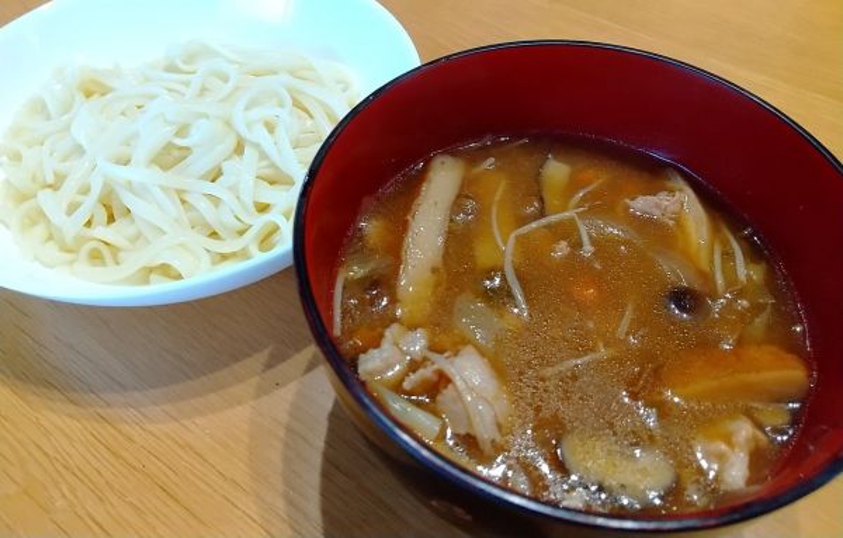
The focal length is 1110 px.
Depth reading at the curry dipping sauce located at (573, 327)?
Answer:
25.3 cm
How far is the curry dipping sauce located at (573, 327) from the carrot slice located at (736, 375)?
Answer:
3.7 cm
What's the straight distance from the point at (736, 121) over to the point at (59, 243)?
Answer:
18.5 cm
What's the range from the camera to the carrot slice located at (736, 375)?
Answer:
24.2 cm
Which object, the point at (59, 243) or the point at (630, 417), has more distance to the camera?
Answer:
the point at (59, 243)
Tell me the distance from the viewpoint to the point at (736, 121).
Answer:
26.5 cm
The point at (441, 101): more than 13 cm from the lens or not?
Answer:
yes
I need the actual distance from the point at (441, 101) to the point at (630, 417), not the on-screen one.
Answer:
9.0 cm
